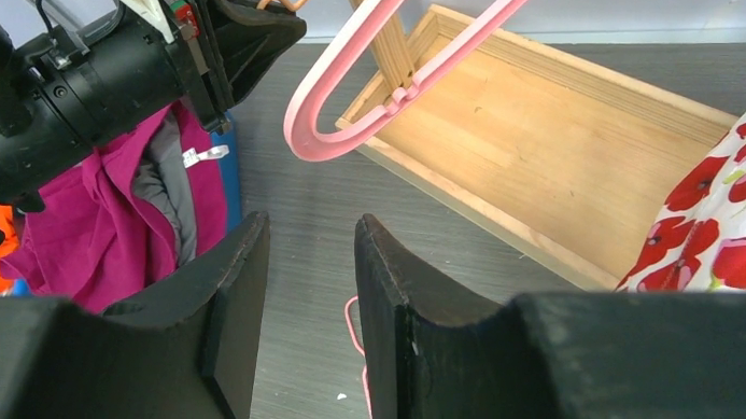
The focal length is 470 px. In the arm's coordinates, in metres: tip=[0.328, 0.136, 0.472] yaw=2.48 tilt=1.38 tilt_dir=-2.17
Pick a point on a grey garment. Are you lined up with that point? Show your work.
Grey garment: pixel (160, 186)
Going straight down, the gripper lands at: (437, 362)
Offset right in the image ≈ -0.275 m
Offset up in the image ≈ 0.180 m
Image right, in the arm's axes = (cos(yaw), sin(yaw)) = (cos(2.48), sin(2.48)) = (-0.789, 0.614)
Image up, in the arm's axes = (-sin(yaw), cos(yaw)) = (-0.614, -0.789)
Move = offset right × image right + offset up × image up = -0.275 × (-0.789, 0.614) + 0.180 × (-0.614, -0.789) = (0.106, -0.311) m
New position = tip + move = (0.328, 0.136) + (0.106, -0.311) = (0.434, -0.175) m
Length of the move = √(0.106² + (-0.311)²) = 0.329 m
Lined up (within 0.02 m)? 0.329 ≥ 0.02, so no
